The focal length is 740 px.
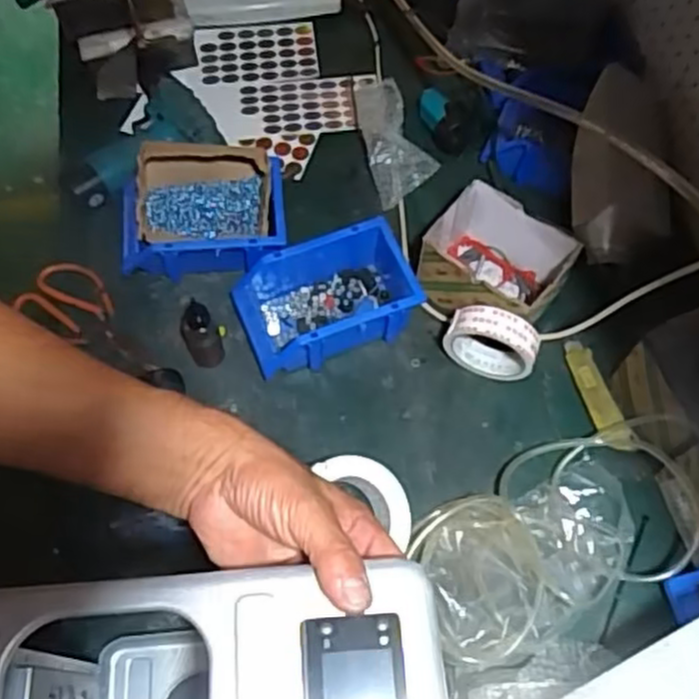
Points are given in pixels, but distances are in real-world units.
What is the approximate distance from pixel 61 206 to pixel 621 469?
1306mm

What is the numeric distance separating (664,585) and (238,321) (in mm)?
501

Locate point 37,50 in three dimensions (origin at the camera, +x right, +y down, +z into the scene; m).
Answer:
(-0.775, -0.743, 1.833)

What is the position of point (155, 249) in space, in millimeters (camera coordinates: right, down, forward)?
(-205, -106, 778)

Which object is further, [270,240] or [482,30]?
[482,30]

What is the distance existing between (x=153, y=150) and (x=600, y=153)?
476 mm

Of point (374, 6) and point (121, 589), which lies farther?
point (374, 6)

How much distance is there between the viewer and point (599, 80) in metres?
0.862

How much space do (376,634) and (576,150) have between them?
61.2 cm

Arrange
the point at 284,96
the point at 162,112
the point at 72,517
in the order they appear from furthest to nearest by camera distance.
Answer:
1. the point at 284,96
2. the point at 162,112
3. the point at 72,517

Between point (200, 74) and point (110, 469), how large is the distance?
708 millimetres

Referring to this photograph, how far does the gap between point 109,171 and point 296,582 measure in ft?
2.007

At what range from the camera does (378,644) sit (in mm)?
386

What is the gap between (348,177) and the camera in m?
0.943

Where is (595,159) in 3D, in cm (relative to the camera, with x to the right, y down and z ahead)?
(26.8, -20.7, 80.5)

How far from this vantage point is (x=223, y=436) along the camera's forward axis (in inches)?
17.05

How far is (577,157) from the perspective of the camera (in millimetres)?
816

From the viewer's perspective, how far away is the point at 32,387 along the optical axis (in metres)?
0.402

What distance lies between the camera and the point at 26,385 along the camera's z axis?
1.314 ft

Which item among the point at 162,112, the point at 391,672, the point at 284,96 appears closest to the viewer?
the point at 391,672

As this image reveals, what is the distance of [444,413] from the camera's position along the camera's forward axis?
795 millimetres

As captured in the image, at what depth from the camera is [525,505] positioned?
73.7 centimetres

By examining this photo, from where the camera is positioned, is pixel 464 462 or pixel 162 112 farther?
pixel 162 112
